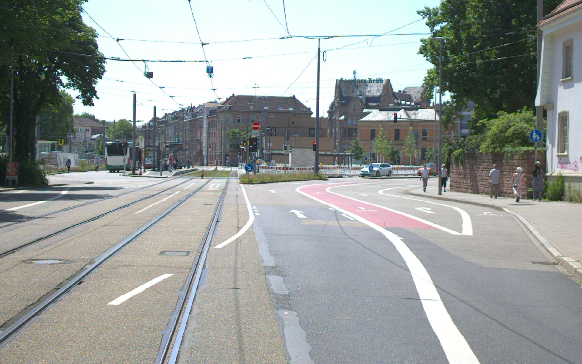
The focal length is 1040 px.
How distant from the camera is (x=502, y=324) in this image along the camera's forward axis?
10.9 metres

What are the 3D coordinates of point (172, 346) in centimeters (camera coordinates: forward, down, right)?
(852, 137, -95)

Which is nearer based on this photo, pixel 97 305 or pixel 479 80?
pixel 97 305

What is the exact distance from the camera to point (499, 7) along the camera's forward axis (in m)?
58.5

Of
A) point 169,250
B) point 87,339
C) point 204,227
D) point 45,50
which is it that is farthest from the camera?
point 45,50

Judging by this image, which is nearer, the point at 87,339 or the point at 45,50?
the point at 87,339

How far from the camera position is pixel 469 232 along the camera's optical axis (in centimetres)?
2605

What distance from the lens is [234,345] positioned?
27.8 ft

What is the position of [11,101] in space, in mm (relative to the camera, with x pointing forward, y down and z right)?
(57367, -4201, -15321)

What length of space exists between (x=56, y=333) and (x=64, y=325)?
498mm

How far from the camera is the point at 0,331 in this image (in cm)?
891

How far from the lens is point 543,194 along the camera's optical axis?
45.1m

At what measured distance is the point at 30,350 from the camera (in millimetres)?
8050

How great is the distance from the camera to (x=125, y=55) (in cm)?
4926

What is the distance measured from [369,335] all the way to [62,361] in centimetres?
311

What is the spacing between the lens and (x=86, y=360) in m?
7.72

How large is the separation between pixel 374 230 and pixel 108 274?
11918 millimetres

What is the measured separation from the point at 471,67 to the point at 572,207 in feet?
77.0

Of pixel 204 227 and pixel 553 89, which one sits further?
pixel 553 89

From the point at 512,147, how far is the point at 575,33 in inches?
338

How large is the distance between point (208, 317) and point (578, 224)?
72.5ft

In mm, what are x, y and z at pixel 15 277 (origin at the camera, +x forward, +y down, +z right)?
(12452, 1182, -3275)

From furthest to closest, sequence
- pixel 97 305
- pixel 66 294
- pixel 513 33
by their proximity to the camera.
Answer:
pixel 513 33 → pixel 66 294 → pixel 97 305
